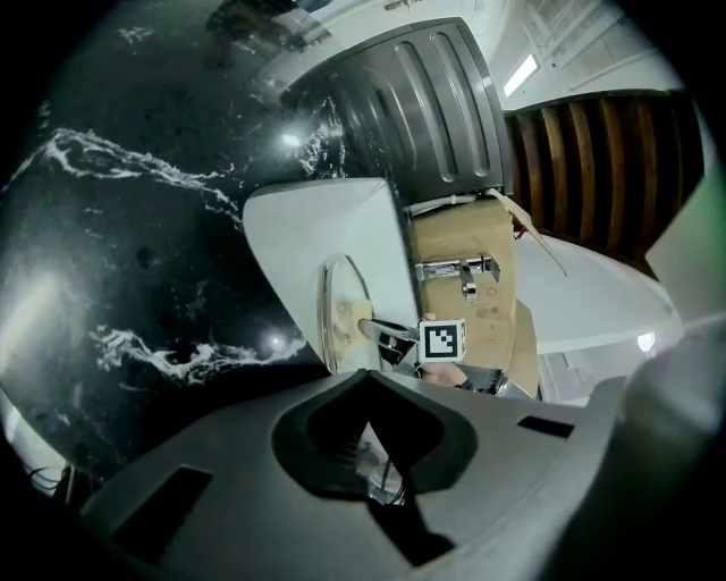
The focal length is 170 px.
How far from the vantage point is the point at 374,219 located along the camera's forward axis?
341 mm

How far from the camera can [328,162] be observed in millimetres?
101

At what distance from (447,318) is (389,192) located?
1.326ft

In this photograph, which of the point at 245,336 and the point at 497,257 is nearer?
the point at 245,336

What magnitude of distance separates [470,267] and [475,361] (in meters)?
0.39

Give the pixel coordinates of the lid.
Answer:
(332, 313)

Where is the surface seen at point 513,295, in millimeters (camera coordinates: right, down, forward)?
(391, 18, 363)

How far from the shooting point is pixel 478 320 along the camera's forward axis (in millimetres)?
449

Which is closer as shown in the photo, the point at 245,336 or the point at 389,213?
the point at 245,336

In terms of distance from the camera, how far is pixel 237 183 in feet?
0.16

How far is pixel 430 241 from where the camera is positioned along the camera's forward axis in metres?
0.43

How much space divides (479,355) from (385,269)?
459 millimetres

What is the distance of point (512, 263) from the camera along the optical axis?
0.34 metres

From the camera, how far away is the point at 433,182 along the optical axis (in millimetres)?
432

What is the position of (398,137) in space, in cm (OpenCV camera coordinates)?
(9.8, -41.7, 37.7)

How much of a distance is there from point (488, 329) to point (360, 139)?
560mm

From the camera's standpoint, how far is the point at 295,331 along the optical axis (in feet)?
0.23

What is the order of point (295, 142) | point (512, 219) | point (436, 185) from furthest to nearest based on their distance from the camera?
point (436, 185) > point (512, 219) > point (295, 142)
